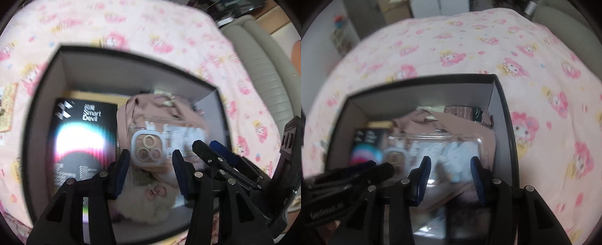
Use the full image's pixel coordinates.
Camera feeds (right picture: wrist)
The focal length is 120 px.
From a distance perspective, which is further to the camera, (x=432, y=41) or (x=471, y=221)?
(x=432, y=41)

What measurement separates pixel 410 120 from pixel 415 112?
0.017m

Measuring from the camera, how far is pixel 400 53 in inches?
14.43

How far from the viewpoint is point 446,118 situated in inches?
6.96

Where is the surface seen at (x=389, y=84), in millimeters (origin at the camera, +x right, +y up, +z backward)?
(-100, 74, -165)

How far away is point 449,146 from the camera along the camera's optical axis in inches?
6.12

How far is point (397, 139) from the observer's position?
0.555ft

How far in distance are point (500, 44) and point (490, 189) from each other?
1.553 feet

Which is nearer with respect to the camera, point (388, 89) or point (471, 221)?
point (471, 221)

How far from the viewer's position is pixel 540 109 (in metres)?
0.203

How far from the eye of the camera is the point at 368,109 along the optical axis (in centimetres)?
21.8

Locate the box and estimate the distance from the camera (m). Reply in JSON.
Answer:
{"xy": [504, 113], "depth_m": 0.127}

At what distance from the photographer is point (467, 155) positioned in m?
0.147

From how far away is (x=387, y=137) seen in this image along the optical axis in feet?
0.592

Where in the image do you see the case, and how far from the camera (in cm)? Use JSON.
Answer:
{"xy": [451, 143], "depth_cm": 15.7}

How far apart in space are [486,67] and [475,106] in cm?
15.6

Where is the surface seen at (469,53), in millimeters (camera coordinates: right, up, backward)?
(62, 245, -314)

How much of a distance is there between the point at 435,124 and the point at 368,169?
0.391ft

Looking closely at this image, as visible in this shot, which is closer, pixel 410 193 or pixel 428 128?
pixel 410 193
